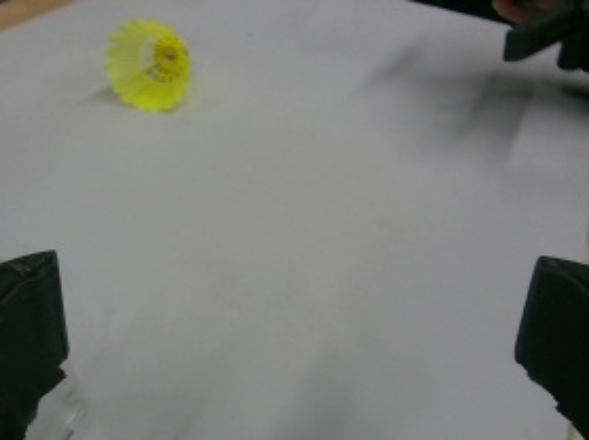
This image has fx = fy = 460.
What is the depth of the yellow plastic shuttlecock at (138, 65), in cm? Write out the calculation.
Real size ≈ 6.2 cm
Opposite edges: (104, 65), (189, 65)
Size in the image = 189 − 104 = 85 px
Distance from the camera = focal length × real size / size in the image = 460 × 6.2 / 85 = 33.6 cm
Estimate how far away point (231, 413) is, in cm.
19.9
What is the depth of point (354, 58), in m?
0.432
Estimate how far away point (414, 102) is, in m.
0.387
